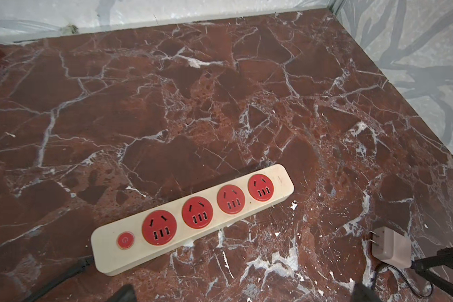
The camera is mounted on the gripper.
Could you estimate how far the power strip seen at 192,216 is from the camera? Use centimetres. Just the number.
27.0

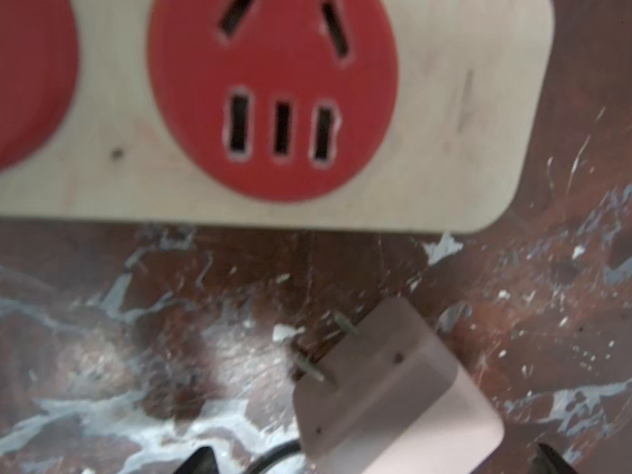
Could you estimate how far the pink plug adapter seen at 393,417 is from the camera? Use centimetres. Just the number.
9.4

